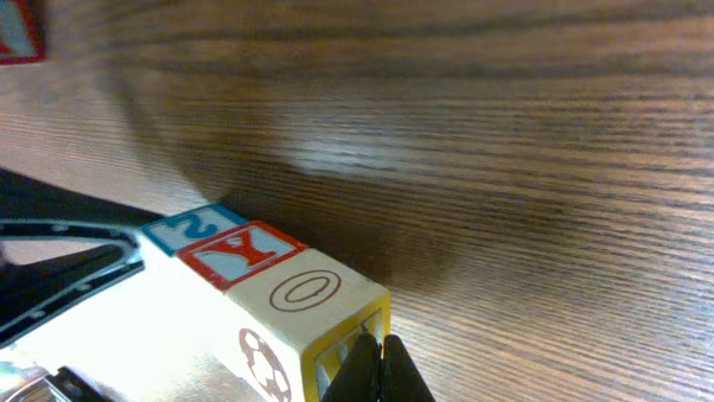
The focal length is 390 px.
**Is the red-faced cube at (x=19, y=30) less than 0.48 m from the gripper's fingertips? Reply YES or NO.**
YES

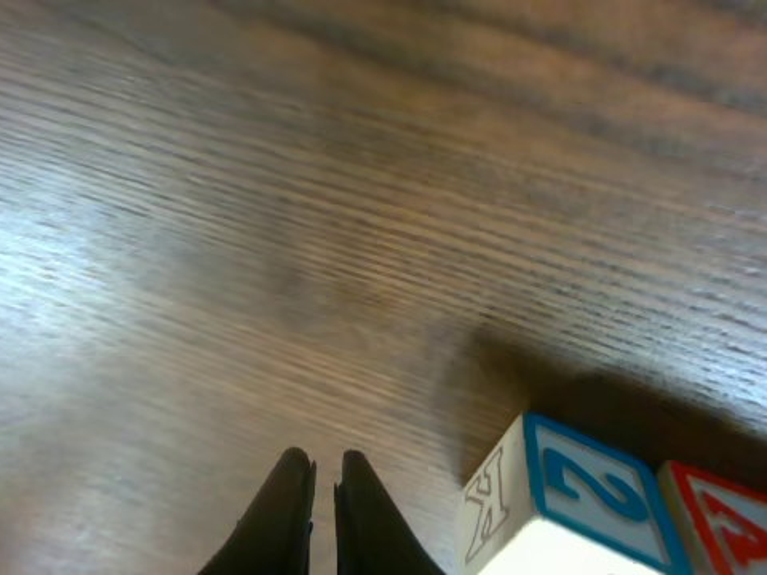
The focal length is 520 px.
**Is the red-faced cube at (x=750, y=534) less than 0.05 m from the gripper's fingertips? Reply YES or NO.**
NO

